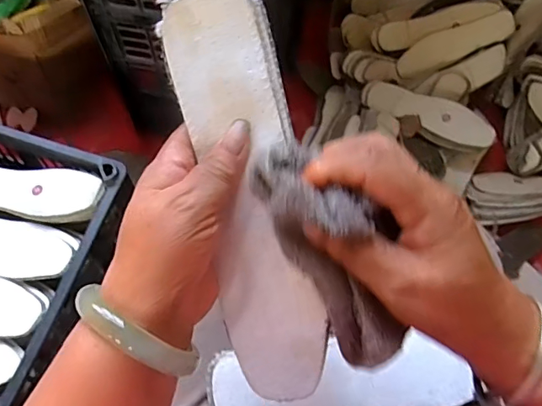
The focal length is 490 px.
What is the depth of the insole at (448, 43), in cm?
95.5
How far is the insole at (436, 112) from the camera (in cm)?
90.3
